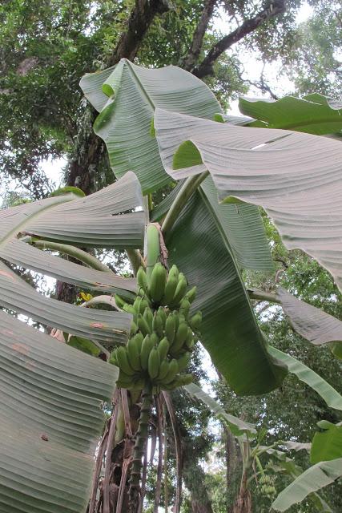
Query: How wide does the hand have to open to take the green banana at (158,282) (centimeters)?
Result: 4.6
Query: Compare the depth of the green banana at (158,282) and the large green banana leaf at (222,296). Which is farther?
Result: large green banana leaf
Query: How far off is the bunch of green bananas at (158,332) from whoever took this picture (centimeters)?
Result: 249.5
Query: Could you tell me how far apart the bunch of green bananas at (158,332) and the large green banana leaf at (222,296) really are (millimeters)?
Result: 824
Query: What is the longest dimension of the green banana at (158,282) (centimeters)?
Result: 13.5
